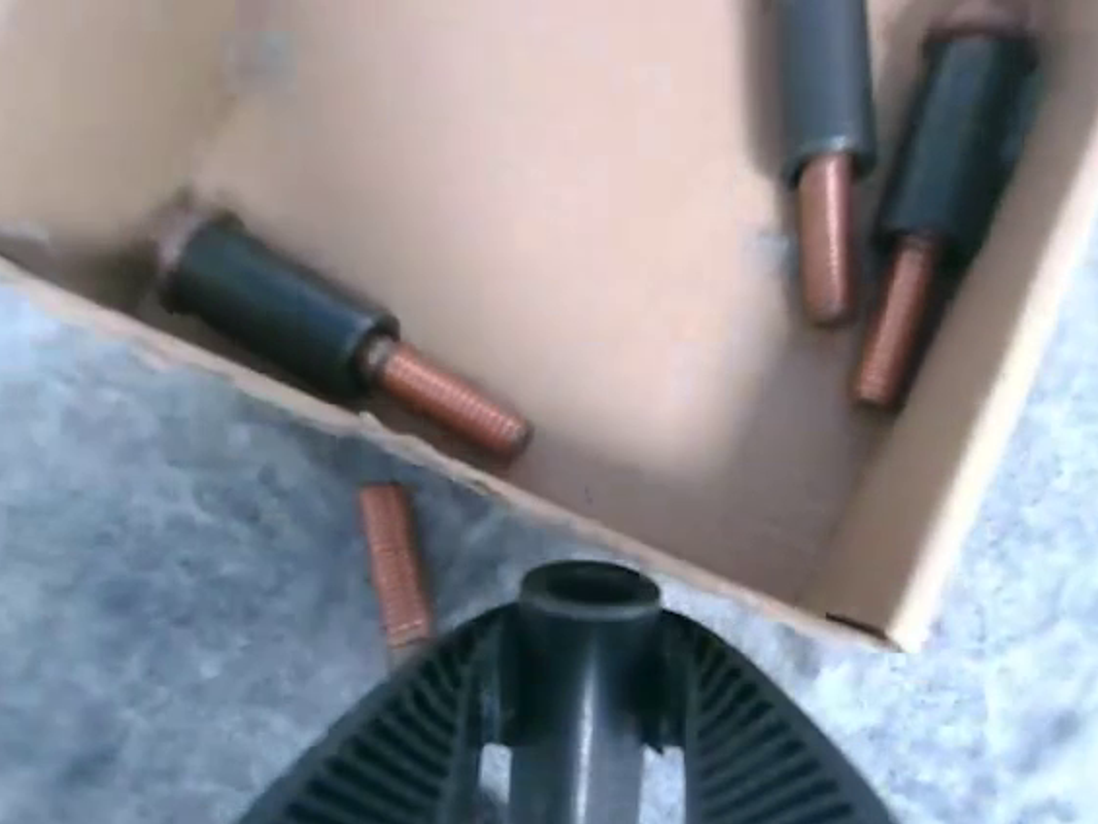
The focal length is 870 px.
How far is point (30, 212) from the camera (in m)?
0.142
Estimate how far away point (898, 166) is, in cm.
16.8
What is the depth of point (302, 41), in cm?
18.8
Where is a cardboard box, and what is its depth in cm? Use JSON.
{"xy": [541, 175], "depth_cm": 18.8}
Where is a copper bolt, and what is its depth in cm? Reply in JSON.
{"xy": [883, 377], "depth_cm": 16.5}
